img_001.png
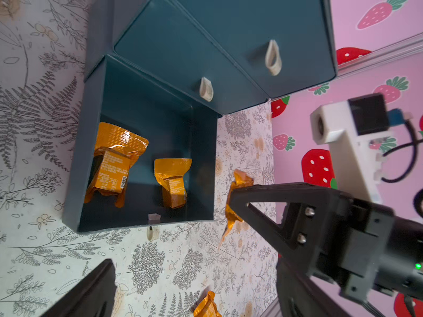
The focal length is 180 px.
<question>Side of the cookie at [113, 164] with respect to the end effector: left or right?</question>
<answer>left</answer>
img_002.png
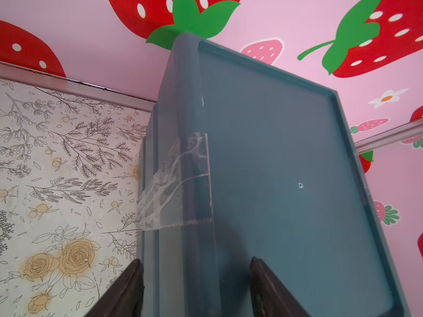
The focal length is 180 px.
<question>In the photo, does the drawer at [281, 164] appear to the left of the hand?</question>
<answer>no</answer>
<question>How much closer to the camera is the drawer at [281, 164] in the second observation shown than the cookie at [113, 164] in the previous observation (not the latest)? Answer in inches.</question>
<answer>2.6 inches</answer>
